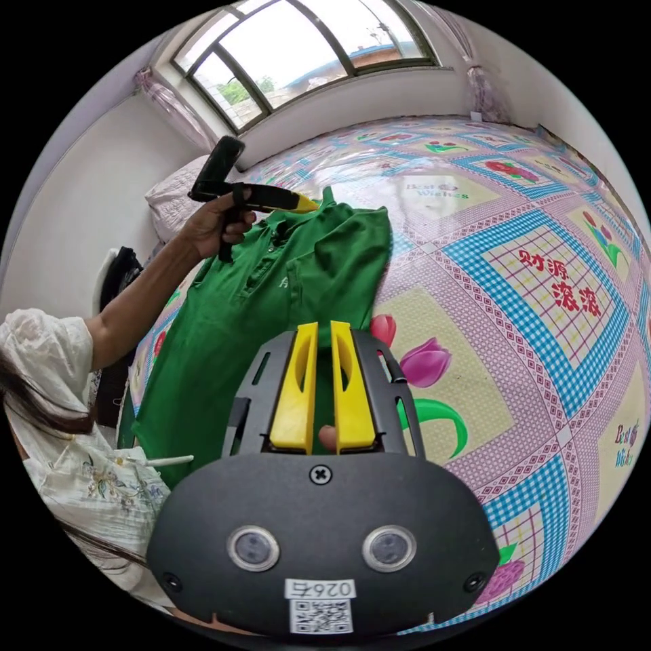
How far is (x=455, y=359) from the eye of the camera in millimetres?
156

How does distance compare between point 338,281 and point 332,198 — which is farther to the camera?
point 332,198

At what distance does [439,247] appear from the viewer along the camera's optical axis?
0.707 feet

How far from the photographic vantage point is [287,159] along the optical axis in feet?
3.022

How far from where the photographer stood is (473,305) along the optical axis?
0.167 m

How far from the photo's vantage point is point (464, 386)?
0.467 feet

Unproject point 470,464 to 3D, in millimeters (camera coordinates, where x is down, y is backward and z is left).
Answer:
(116, -111, -124)

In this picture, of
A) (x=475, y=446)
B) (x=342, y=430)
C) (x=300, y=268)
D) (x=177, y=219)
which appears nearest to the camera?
(x=342, y=430)

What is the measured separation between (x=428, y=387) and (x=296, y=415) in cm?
14.0

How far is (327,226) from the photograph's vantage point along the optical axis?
317 mm

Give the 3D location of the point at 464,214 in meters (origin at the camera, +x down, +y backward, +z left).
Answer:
(-0.182, -0.222, -0.217)

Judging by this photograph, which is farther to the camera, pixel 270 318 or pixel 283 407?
pixel 270 318

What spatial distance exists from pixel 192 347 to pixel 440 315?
443 millimetres

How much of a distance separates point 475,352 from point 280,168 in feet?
4.012

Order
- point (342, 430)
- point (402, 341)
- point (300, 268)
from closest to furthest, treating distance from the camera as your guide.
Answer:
point (342, 430)
point (402, 341)
point (300, 268)

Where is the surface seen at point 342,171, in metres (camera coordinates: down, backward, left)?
(-0.485, -0.466, -0.049)

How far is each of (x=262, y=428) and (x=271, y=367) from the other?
3.0cm

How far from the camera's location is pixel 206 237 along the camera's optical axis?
220mm

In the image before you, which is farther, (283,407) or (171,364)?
(171,364)

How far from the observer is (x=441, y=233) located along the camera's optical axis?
0.735 feet

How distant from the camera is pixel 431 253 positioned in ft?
0.714

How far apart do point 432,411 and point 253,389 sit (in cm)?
15.2

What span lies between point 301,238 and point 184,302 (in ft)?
1.276
